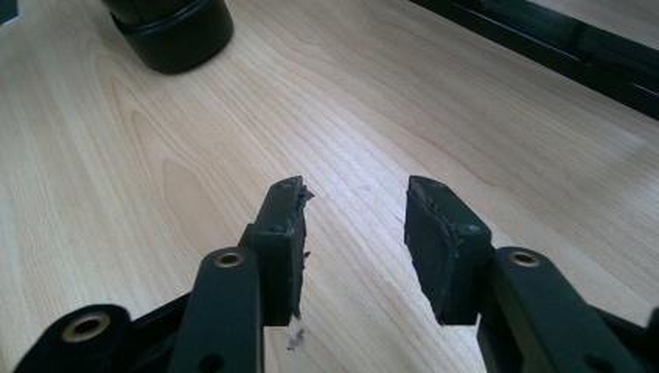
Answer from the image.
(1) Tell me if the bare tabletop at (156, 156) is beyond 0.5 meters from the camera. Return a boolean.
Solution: false
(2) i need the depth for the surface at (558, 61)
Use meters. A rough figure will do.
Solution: Estimated at 0.19 meters.
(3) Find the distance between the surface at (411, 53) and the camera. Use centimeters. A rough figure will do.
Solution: 22 centimeters or so.
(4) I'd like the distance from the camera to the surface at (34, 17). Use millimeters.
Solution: The camera is 333 millimeters from the surface at (34, 17).
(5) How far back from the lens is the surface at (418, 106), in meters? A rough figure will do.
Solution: The camera is 0.20 meters from the surface at (418, 106).
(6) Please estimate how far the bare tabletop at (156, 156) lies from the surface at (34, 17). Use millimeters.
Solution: I'd say 257 millimeters.
